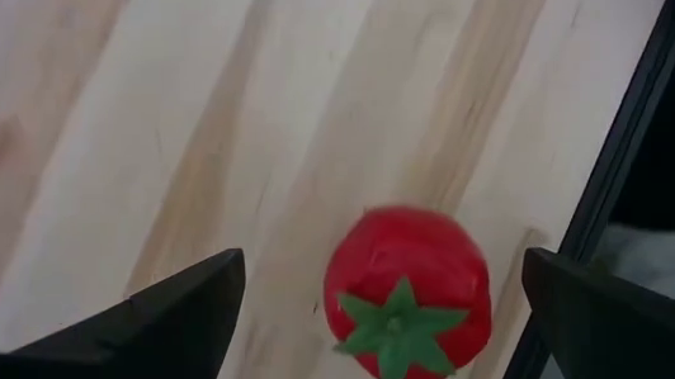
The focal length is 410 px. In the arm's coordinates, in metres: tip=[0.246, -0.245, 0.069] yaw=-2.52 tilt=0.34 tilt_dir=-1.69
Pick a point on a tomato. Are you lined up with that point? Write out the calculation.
Tomato: pixel (409, 295)
Going straight down, the gripper lands at: (331, 215)
Gap right in the image ≈ 0.014 m
Gap up in the image ≈ -0.018 m
Image right, in the arm's axes = (cos(yaw), sin(yaw)) = (cos(-2.52), sin(-2.52)) = (-0.813, -0.582)
Image up, in the arm's axes = (-sin(yaw), cos(yaw)) = (0.582, -0.813)
Move = gap right · image right + gap up · image up = 0.014 · (-0.813, -0.582) + (-0.018) · (0.582, -0.813) = (-0.022, 0.006) m
New position = tip + move = (0.246, -0.245) + (-0.022, 0.006) = (0.224, -0.239) m
Distance to move = √((-0.022)² + 0.006²) = 0.023 m
Lined up (within 0.02 m)? 0.023 ≥ 0.02, so no
